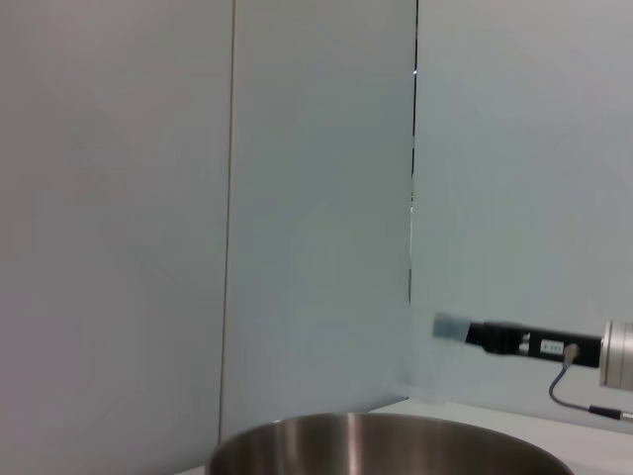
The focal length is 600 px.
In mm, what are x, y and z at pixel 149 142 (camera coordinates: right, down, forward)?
(-152, -93, 574)

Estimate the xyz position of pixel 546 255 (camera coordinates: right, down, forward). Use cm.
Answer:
(32.1, 2.2, 82.5)

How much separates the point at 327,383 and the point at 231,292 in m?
0.214

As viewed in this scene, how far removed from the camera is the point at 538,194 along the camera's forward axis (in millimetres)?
835

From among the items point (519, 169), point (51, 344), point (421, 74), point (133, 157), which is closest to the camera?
point (51, 344)

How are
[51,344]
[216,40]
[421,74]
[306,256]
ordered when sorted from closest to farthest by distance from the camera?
[51,344] → [216,40] → [306,256] → [421,74]

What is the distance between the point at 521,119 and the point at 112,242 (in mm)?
597

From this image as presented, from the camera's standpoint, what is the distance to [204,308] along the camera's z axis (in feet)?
2.056

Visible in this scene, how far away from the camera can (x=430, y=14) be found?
38.05 inches

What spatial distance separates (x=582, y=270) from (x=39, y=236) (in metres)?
0.651

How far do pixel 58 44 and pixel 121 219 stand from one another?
15.5 centimetres

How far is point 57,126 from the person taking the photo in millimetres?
503

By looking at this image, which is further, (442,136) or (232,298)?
(442,136)

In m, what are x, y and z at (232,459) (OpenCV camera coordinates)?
(-0.050, 0.143, 0.395)

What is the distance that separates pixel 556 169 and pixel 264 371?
0.475 meters

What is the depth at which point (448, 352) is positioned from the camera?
2.977 ft

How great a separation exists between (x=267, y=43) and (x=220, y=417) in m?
0.427

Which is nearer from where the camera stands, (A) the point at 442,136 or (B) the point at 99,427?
(B) the point at 99,427

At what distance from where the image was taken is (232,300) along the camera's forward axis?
0.659m

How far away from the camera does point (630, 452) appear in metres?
0.680

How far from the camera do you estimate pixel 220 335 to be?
25.36 inches

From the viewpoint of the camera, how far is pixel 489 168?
88.4 centimetres
